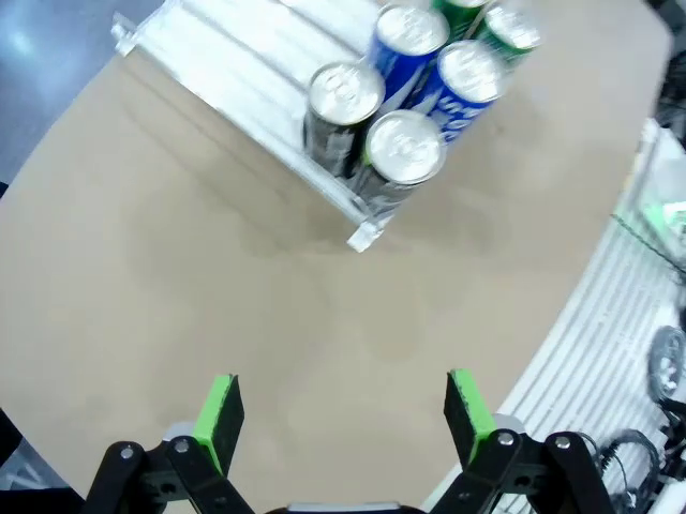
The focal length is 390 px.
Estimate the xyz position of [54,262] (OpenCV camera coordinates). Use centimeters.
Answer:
(-30.9, 0.3, 32.9)

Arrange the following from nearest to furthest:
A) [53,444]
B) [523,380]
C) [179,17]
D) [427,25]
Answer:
1. [427,25]
2. [53,444]
3. [179,17]
4. [523,380]

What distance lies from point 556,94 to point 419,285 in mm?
313

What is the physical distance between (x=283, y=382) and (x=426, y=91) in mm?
282

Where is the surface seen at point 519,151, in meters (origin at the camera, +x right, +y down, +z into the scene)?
(0.199, -0.124, 0.399)

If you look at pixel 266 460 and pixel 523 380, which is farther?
pixel 523 380

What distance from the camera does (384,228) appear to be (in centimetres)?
37.3

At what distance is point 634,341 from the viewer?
0.55 metres

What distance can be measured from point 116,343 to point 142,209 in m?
0.14

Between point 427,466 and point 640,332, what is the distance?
1.642 ft

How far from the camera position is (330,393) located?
354 mm

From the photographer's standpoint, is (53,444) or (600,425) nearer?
(53,444)

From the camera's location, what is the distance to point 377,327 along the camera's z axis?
1.195 feet

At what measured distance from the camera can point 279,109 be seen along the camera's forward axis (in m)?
0.36

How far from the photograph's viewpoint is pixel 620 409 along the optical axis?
1.749 feet

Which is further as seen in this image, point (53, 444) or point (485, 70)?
point (53, 444)

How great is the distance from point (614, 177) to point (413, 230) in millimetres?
304

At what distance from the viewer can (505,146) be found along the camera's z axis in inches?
15.62

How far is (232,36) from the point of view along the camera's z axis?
36.6 cm

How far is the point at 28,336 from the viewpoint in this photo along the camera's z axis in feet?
1.04

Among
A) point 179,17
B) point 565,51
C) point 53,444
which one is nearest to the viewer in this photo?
point 53,444

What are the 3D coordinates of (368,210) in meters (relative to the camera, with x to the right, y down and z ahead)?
(0.021, -0.044, 0.340)

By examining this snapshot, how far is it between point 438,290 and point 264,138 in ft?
0.75
